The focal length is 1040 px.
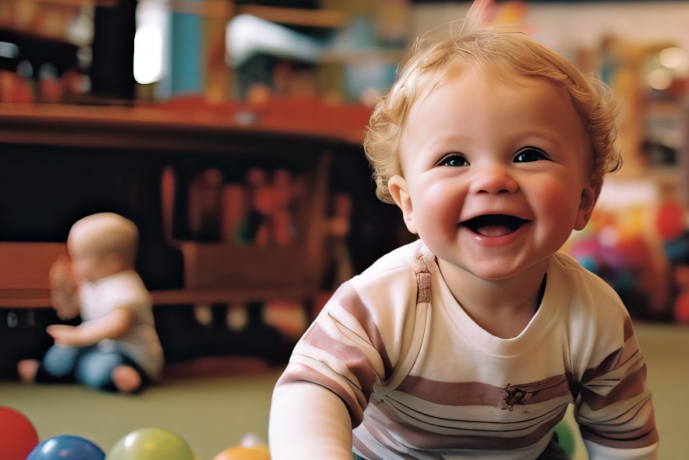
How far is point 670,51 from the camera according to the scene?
20.5 feet

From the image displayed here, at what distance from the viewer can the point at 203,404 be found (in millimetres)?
2289

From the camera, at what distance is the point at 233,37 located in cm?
645

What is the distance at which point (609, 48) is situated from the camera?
6.01 metres

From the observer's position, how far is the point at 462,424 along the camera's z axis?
1001mm

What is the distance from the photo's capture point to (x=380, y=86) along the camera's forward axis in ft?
22.5

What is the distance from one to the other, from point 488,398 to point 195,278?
1.93 meters

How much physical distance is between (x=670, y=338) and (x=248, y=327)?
176 centimetres

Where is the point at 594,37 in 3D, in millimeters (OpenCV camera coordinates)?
(1621, -1251, 6675)

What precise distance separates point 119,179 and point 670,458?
1.72m

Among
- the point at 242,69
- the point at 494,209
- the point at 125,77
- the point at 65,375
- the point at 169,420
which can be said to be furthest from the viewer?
the point at 242,69

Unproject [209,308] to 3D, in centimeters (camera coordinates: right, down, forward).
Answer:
(-41, 24, 327)

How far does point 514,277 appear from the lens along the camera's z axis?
0.98m

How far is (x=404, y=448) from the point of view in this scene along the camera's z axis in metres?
1.05

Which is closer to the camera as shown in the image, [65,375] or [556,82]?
[556,82]

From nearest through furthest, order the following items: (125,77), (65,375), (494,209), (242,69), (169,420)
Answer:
(494,209)
(169,420)
(65,375)
(125,77)
(242,69)

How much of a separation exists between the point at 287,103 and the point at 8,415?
245cm

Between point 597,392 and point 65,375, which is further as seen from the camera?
point 65,375

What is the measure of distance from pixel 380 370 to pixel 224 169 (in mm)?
2072

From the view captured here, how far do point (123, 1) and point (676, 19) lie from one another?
4.41 m

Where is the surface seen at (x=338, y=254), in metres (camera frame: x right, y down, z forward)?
(-0.02, 0.08, 3.67)

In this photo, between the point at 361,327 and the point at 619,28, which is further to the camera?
the point at 619,28

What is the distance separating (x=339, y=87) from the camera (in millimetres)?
7068
